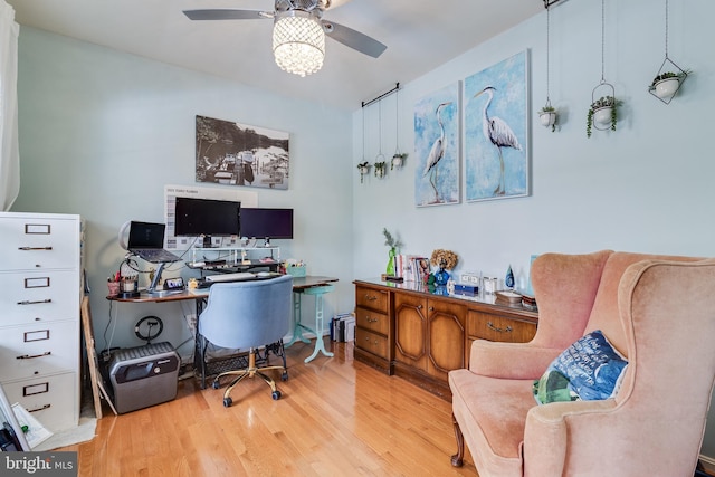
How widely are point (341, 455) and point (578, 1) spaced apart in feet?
10.3

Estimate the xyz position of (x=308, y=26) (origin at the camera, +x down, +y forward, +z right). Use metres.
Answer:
(-1.13, 1.73, -0.26)

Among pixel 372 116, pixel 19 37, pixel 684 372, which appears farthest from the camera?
pixel 372 116

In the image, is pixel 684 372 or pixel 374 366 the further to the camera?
pixel 374 366

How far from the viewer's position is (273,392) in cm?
244

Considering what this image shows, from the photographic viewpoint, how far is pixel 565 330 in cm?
164

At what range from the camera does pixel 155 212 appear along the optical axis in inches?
117

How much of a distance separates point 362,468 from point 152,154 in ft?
9.78

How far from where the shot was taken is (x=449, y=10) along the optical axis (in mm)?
2279

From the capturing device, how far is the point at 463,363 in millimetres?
2318

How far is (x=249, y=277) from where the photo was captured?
2830 millimetres

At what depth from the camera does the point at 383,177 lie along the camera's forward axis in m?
3.75

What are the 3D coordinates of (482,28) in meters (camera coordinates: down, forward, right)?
(-1.61, 2.49, 0.95)

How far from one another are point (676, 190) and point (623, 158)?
32 centimetres

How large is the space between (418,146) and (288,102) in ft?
5.25

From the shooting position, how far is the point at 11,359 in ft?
6.28

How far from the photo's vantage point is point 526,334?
1955 mm

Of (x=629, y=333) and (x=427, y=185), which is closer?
(x=629, y=333)

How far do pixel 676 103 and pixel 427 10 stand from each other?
5.22ft

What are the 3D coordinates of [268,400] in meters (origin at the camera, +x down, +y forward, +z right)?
(1.20, 2.41, -0.66)

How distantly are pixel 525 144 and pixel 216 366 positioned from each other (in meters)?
3.16

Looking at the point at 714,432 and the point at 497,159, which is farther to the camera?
the point at 497,159

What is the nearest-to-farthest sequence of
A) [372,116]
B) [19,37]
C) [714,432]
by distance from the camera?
[714,432], [19,37], [372,116]
